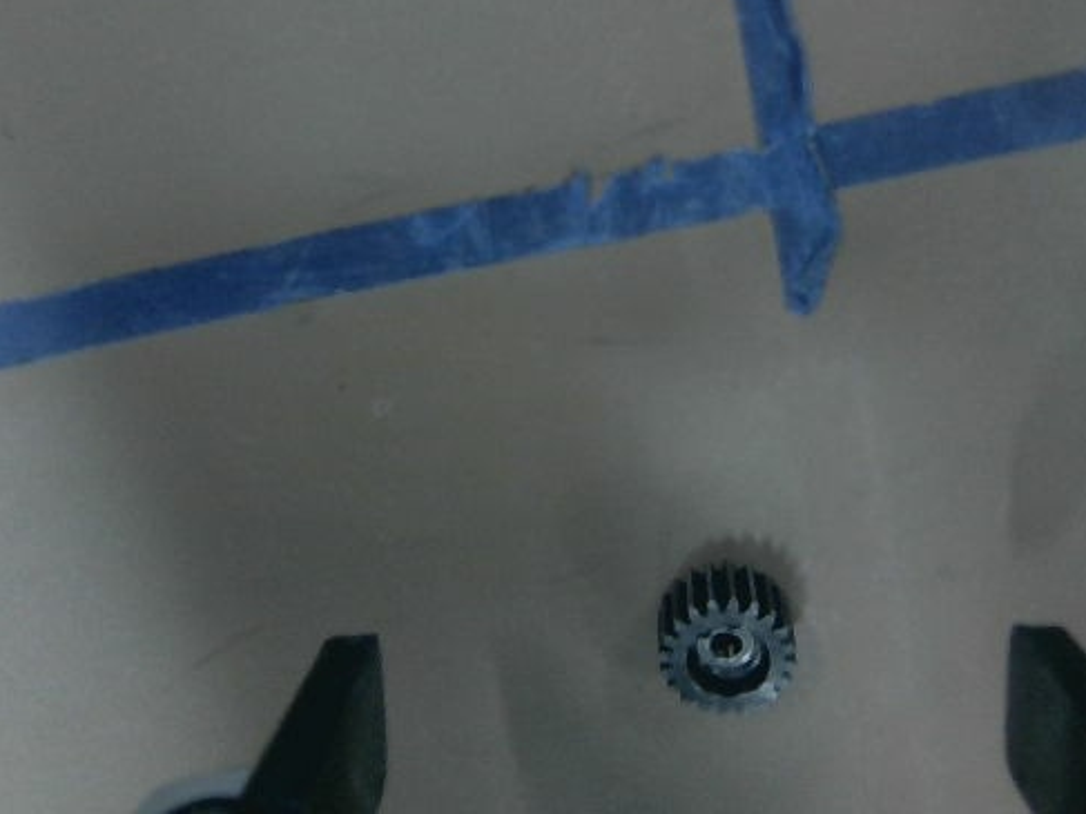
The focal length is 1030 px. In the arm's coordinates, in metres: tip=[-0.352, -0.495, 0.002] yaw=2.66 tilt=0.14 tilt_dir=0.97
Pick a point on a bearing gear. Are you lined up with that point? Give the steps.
Bearing gear: pixel (723, 623)
Spot straight below the gripper: (686, 638)
Gap right in the picture: about 0.005 m
Gap up in the picture: about 0.003 m
Picture right, in the arm's axes = (cos(yaw), sin(yaw)) = (cos(2.66), sin(2.66)) = (-0.886, 0.463)
Picture up, in the arm's axes = (-sin(yaw), cos(yaw)) = (-0.463, -0.886)
Move = gap right * picture right + gap up * picture up = 0.005 * (-0.886, 0.463) + 0.003 * (-0.463, -0.886) = (-0.006, 0.000) m
New position = tip + move = (-0.352, -0.495) + (-0.006, 0.000) = (-0.358, -0.495) m
Distance to move = sqrt((-0.006)^2 + 0.000^2) = 0.006 m
Lined up (within 0.02 m)? 0.006 < 0.02, so yes
